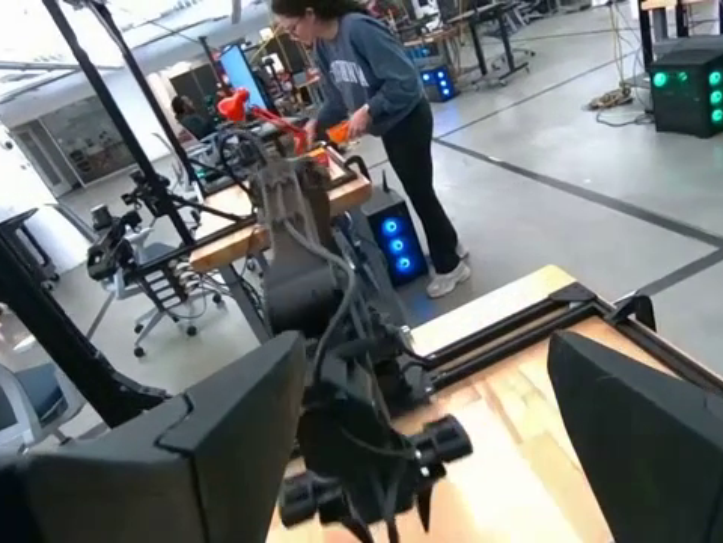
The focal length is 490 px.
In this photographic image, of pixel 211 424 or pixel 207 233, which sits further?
pixel 207 233

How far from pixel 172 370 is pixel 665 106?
3.701 meters

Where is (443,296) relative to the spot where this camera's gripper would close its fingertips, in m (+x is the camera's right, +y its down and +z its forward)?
(0.426, 0.115, 2.493)

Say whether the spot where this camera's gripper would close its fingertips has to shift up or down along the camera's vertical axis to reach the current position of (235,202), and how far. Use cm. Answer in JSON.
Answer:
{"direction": "up", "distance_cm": 33.1}

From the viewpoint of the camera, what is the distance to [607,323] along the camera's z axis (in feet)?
2.507

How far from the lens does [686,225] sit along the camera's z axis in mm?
2358

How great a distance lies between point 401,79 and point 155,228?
1.315 m

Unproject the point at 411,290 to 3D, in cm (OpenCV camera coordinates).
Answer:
(29.0, 10.6, 276.2)

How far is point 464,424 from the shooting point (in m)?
0.710

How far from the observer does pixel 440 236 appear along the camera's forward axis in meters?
2.543

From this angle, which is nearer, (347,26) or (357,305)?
(357,305)

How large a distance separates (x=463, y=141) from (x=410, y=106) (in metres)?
3.015

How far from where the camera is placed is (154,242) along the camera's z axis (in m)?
2.192

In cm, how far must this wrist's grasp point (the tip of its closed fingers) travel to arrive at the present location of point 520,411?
64.5

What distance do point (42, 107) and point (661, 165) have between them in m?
5.339

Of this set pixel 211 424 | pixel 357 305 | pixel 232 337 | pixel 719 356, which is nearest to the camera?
pixel 211 424

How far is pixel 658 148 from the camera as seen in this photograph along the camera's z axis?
3.178 meters

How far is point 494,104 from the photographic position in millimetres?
5423

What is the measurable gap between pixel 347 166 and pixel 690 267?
1.593 meters

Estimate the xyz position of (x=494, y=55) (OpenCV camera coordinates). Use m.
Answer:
(1.727, -2.791, 6.184)

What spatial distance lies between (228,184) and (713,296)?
7.954ft

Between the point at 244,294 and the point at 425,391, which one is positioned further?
the point at 244,294

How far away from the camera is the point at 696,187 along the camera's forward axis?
2.619 meters

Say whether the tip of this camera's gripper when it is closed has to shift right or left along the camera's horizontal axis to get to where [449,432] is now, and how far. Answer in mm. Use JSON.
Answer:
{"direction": "right", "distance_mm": 65}

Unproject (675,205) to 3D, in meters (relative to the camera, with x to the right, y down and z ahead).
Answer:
(1.701, -0.354, 2.536)

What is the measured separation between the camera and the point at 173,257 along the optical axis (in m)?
1.976

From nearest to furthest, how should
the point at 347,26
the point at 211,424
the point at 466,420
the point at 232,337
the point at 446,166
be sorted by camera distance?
the point at 211,424 < the point at 466,420 < the point at 347,26 < the point at 232,337 < the point at 446,166
